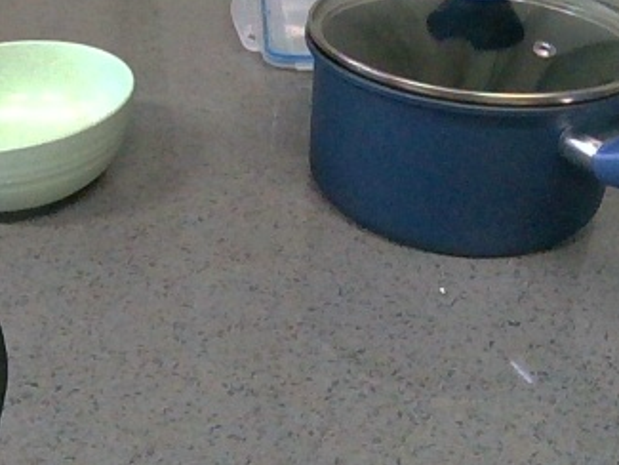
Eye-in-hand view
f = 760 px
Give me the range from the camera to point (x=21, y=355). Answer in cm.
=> around 30.2 cm
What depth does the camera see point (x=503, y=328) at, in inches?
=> around 13.0 in
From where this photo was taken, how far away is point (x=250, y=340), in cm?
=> around 31.6 cm
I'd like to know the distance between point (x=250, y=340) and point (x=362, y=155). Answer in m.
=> around 0.104 m
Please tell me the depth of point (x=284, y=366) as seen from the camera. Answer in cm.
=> around 30.5 cm
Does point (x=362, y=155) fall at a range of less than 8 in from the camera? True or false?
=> false
